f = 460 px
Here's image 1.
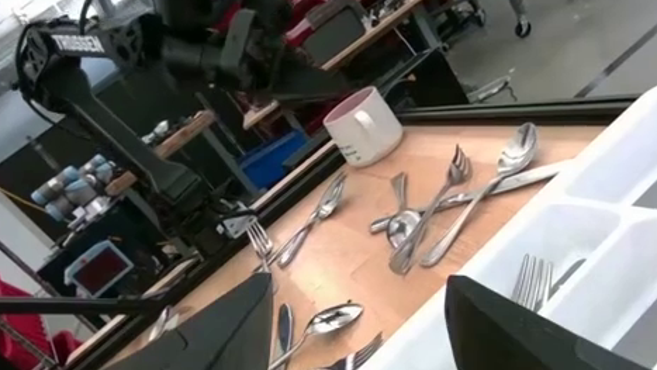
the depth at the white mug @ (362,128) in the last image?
0.66 meters.
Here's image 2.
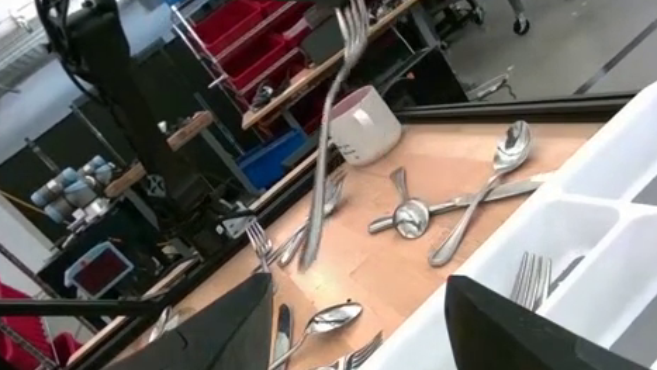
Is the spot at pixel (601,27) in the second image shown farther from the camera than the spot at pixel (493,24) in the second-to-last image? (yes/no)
No.
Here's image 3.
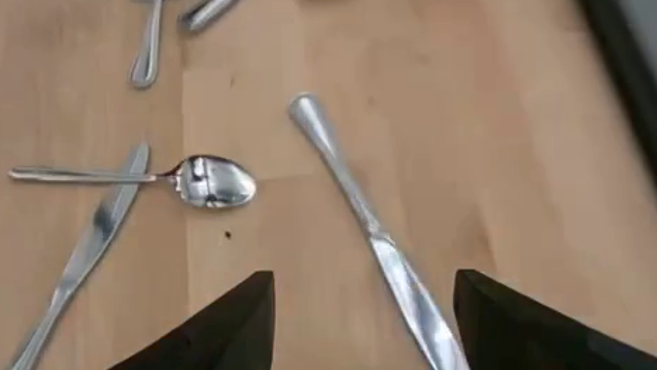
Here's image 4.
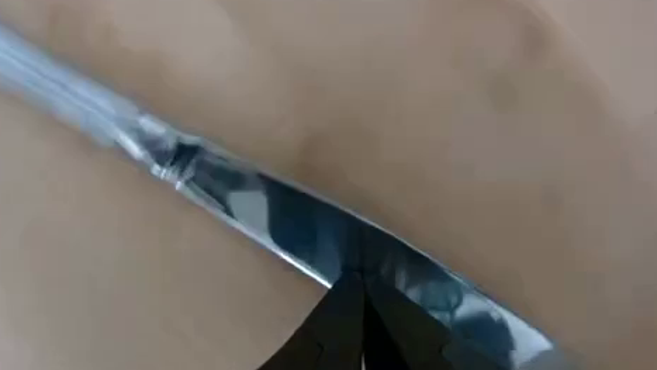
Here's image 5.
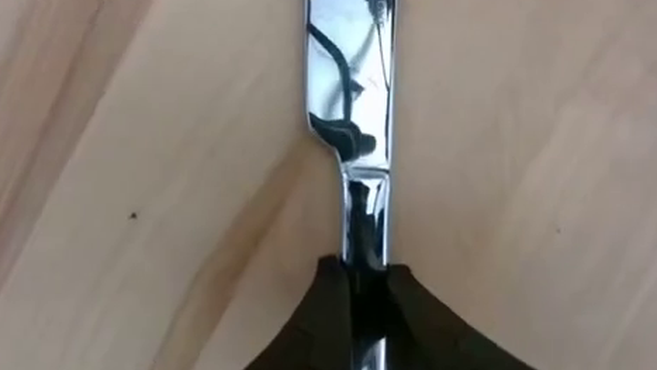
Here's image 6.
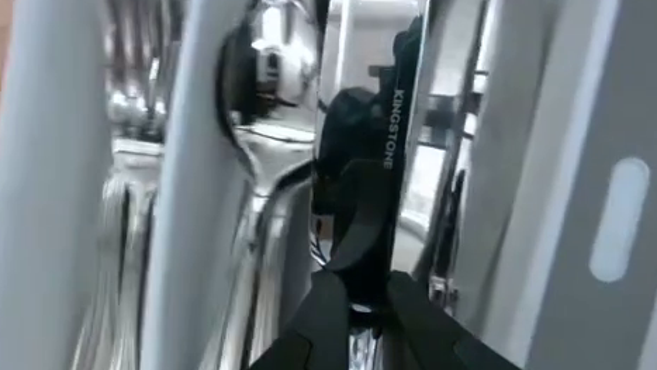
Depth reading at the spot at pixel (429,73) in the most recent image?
0.15 meters.
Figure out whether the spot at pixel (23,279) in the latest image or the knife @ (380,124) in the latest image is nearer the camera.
The knife @ (380,124) in the latest image.
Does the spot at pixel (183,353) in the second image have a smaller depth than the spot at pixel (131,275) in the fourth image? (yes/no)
Yes.
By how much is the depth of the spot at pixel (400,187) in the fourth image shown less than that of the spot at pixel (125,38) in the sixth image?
0.07 meters.
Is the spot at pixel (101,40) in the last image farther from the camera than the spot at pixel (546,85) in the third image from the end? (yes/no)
Yes.
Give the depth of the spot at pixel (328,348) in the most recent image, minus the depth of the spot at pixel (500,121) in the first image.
-0.49 meters.
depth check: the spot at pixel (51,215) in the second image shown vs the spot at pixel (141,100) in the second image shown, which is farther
The spot at pixel (51,215) in the second image shown.
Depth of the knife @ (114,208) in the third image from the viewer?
0.29 meters.
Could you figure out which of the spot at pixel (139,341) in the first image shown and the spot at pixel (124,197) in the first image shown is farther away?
The spot at pixel (124,197) in the first image shown.
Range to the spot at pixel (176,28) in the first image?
0.48 meters.
